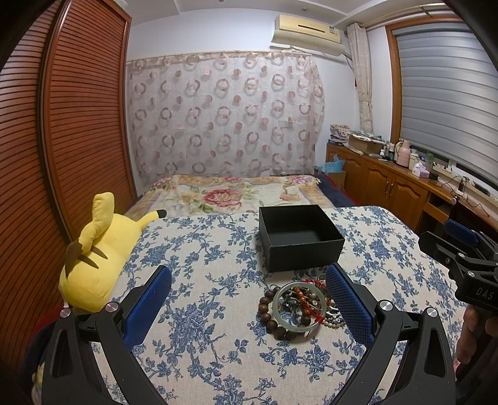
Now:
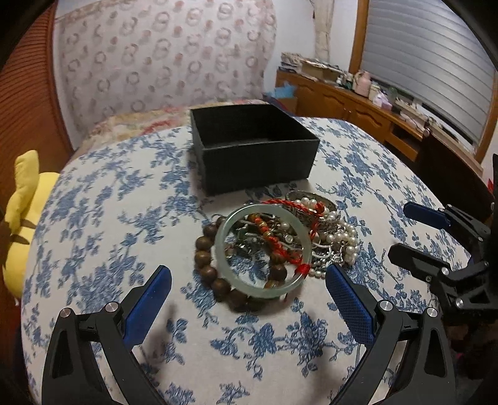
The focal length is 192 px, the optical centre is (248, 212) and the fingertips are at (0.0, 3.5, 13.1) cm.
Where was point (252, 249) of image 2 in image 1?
[293, 307]
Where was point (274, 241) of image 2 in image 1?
[305, 303]
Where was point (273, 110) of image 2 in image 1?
[318, 211]
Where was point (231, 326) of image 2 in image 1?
[273, 346]
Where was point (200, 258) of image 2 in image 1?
[262, 308]
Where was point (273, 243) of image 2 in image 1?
[305, 304]
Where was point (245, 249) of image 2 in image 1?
[288, 306]
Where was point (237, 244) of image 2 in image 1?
[284, 303]
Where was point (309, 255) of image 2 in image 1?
[324, 312]
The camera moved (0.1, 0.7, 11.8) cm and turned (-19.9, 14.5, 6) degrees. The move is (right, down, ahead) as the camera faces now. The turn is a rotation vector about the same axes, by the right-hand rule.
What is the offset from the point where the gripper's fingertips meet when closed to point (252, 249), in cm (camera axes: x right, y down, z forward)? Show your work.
Same point in image 1: (293, 307)
Lens distortion: too large to triangulate
Estimated depth ≈ 15.5 cm
Right of the camera = (x − centre x) × depth / focal length = (252 − 248) × 15.5 / 192 = 0.3 cm
Down from the camera = (y − centre y) × depth / focal length = (249 − 212) × 15.5 / 192 = 3.0 cm
From the fingertips = (right, down, depth) − fingertips = (0.3, 3.0, 15.5) − (0.0, 3.5, 13.1) = (0.3, -0.5, 2.4) cm
Is that point where the fingertips would close? no
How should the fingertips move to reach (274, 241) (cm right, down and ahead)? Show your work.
Same point in image 1: (305, 303)
Lens distortion: too large to triangulate
Estimated depth ≈ 12.9 cm
Right of the camera = (x − centre x) × depth / focal length = (274 − 248) × 12.9 / 192 = 1.7 cm
Down from the camera = (y − centre y) × depth / focal length = (241 − 212) × 12.9 / 192 = 1.9 cm
From the fingertips = (right, down, depth) − fingertips = (1.7, 1.9, 12.9) − (0.0, 3.5, 13.1) = (1.7, -1.6, -0.2) cm
Is that point where the fingertips would close? maybe
